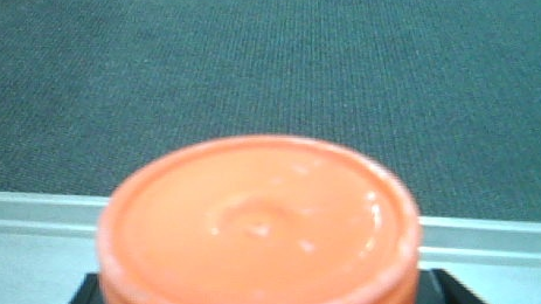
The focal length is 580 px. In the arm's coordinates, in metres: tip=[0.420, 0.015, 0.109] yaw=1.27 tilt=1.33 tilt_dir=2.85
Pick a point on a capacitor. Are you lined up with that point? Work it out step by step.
Capacitor: pixel (258, 243)
Spot straight below the gripper: (259, 296)
Error right in the image ≈ 0.000 m
Error up in the image ≈ -0.027 m (measured in the arm's xy plane; from this camera angle, the point appears above the landing spot)
Image right, in the arm's axes = (cos(yaw), sin(yaw)) = (cos(1.27), sin(1.27)) = (0.296, 0.955)
Image up, in the arm's axes = (-sin(yaw), cos(yaw)) = (-0.955, 0.296)
Move = error right × image right + error up × image up = 0.000 × (0.296, 0.955) + (-0.027) × (-0.955, 0.296) = (0.026, -0.008) m
New position = tip + move = (0.420, 0.015) + (0.026, -0.008) = (0.446, 0.007) m
Distance to move = √(0.026² + (-0.008)²) = 0.027 m
Lined up (within 0.02 m)? 0.027 ≥ 0.02, so no
